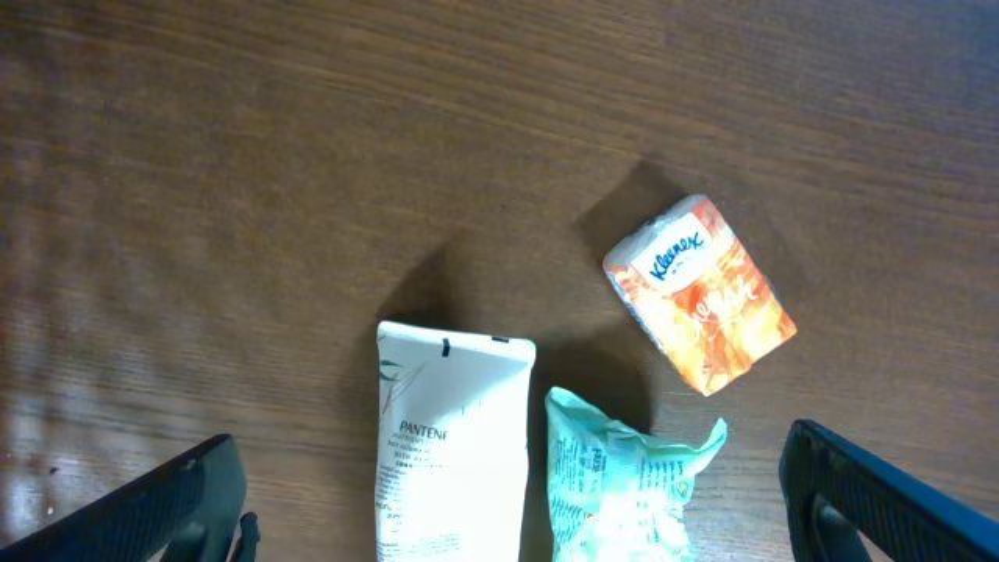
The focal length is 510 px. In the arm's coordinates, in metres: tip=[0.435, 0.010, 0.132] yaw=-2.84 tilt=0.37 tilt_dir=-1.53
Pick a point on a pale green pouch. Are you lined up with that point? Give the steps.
Pale green pouch: at (622, 473)
Going straight down, the gripper lands at: (470, 338)
Error right in the image ≈ 0.061 m
Error up in the image ≈ -0.053 m
Image right, in the arm's axes = (cos(yaw), sin(yaw)) = (cos(-2.84), sin(-2.84)) = (-0.955, -0.297)
Image up, in the arm's axes = (-sin(yaw), cos(yaw)) = (0.297, -0.955)
Move = error right × image right + error up × image up = 0.061 × (-0.955, -0.297) + (-0.053) × (0.297, -0.955) = (-0.074, 0.032) m
Target = tip + move = (0.435, 0.010) + (-0.074, 0.032) = (0.361, 0.042) m
Length of the move = √((-0.074)² + 0.032²) = 0.081 m
Lined up (within 0.02 m)? 0.081 ≥ 0.02, so no
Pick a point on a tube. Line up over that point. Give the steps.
Tube: at (453, 373)
Going straight down, the gripper lands at: (470, 338)
Error right in the image ≈ -0.008 m
Error up in the image ≈ -0.014 m
Image right, in the arm's axes = (cos(yaw), sin(yaw)) = (cos(-2.84), sin(-2.84)) = (-0.955, -0.297)
Image up, in the arm's axes = (-sin(yaw), cos(yaw)) = (0.297, -0.955)
Move = error right × image right + error up × image up = -0.008 × (-0.955, -0.297) + (-0.014) × (0.297, -0.955) = (0.003, 0.016) m
Target = tip + move = (0.435, 0.010) + (0.003, 0.016) = (0.438, 0.026) m
Length of the move = √(0.003² + 0.016²) = 0.016 m
Lined up before moving (within 0.02 m)? 0.016 < 0.02, so yes
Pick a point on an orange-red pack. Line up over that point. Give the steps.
Orange-red pack: at (692, 286)
Going straight down, the gripper lands at: (470, 338)
Error right in the image ≈ 0.094 m
Error up in the image ≈ 0.021 m
Image right, in the arm's axes = (cos(yaw), sin(yaw)) = (cos(-2.84), sin(-2.84)) = (-0.955, -0.297)
Image up, in the arm's axes = (-sin(yaw), cos(yaw)) = (0.297, -0.955)
Move = error right × image right + error up × image up = 0.094 × (-0.955, -0.297) + 0.021 × (0.297, -0.955) = (-0.084, -0.048) m
Target = tip + move = (0.435, 0.010) + (-0.084, -0.048) = (0.351, -0.038) m
Length of the move = √((-0.084)² + (-0.048)²) = 0.097 m
Lined up before moving (within 0.02 m)? 0.097 ≥ 0.02, so no
